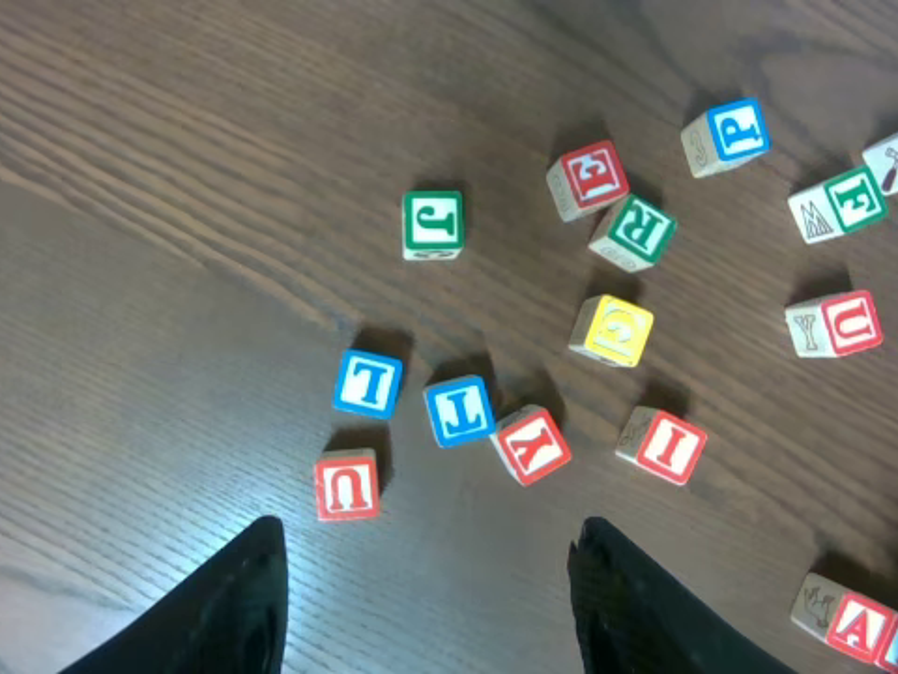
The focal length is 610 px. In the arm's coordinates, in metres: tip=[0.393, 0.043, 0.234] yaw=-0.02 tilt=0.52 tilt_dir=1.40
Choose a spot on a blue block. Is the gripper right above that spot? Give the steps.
Blue block: at (373, 373)
Where the gripper would land: (384, 423)
Gap right in the image ~ -0.007 m
Gap up in the image ~ 0.028 m
Image right, in the arm's axes = (cos(yaw), sin(yaw)) = (cos(-0.02), sin(-0.02)) = (1.000, -0.020)
Image up, in the arm's axes = (-sin(yaw), cos(yaw)) = (0.020, 1.000)
Move = gap right * image right + gap up * image up = -0.007 * (1.000, -0.020) + 0.028 * (0.020, 1.000) = (-0.006, 0.028) m
New position = tip + move = (0.393, 0.043) + (-0.006, 0.028) = (0.387, 0.071) m
Distance to move = sqrt((-0.006)**2 + 0.028**2) = 0.029 m
Lined up (within 0.02 m)? 0.029 >= 0.02, so no
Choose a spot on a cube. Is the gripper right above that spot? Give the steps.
Cube: at (631, 240)
Where the gripper would land: (384, 423)
Gap right in the image ~ 0.127 m
Gap up in the image ~ 0.099 m
Image right, in the arm's axes = (cos(yaw), sin(yaw)) = (cos(-0.02), sin(-0.02)) = (1.000, -0.020)
Image up, in the arm's axes = (-sin(yaw), cos(yaw)) = (0.020, 1.000)
Move = gap right * image right + gap up * image up = 0.127 * (1.000, -0.020) + 0.099 * (0.020, 1.000) = (0.129, 0.096) m
New position = tip + move = (0.393, 0.043) + (0.129, 0.096) = (0.522, 0.139) m
Distance to move = sqrt(0.129**2 + 0.096**2) = 0.161 m
Lined up (within 0.02 m)? 0.161 >= 0.02, so no
